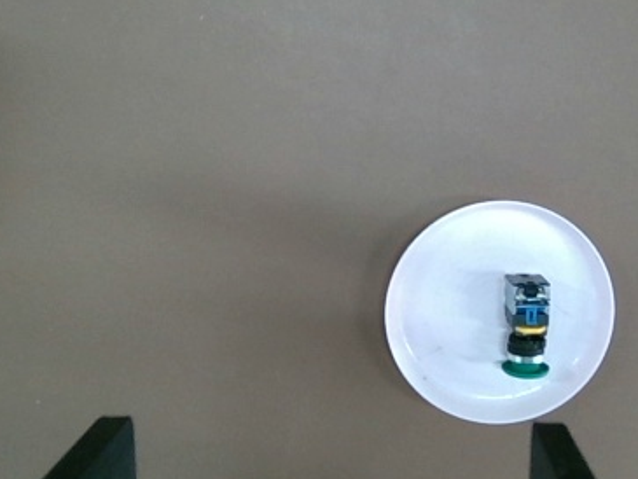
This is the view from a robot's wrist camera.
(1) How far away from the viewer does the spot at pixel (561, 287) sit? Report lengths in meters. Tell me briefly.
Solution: Somewhere near 0.545 meters.
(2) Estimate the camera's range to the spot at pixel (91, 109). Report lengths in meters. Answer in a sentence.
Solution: It's roughly 0.554 meters from the lens.
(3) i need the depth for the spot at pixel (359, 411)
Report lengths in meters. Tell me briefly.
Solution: Roughly 0.582 meters from the viewpoint.
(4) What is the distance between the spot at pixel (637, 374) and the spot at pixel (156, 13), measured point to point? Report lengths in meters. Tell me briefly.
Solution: About 0.494 meters apart.
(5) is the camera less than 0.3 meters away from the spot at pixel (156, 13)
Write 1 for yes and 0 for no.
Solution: 0
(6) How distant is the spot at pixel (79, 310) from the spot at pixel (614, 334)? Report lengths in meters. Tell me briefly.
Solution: Roughly 0.446 meters in a straight line.
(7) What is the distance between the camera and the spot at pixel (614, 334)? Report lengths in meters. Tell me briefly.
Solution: Somewhere near 0.552 meters.
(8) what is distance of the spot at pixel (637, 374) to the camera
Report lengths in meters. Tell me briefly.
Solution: Roughly 0.557 meters.
